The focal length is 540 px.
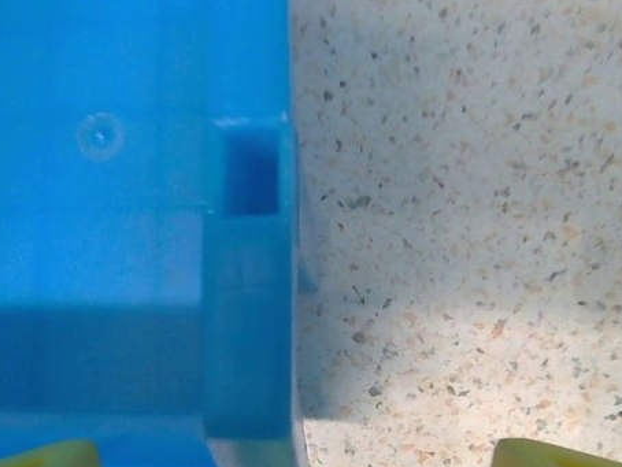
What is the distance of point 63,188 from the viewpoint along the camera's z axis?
18.3 cm

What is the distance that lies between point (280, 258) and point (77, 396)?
136 millimetres

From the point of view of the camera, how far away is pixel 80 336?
0.569ft

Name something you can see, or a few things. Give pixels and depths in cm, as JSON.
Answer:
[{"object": "corner wall", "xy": [251, 344], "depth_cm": 6.5}]

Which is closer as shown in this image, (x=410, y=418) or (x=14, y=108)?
(x=410, y=418)

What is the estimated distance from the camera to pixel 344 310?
173mm

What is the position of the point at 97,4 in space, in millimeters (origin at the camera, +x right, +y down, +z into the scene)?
(-77, -82, 194)

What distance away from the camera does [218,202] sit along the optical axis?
0.221ft

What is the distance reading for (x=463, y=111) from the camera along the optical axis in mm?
181

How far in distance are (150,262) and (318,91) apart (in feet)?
0.266

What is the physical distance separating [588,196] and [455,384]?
0.073m

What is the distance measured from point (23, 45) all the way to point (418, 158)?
14.6 centimetres

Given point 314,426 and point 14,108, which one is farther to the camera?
point 14,108

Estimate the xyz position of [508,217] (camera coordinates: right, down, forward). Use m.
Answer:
(0.063, -0.005, 0.175)

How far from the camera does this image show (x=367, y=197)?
0.178 m

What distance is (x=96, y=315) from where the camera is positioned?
174 millimetres

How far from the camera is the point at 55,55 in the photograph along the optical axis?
0.627ft

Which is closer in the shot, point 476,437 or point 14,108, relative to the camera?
point 476,437
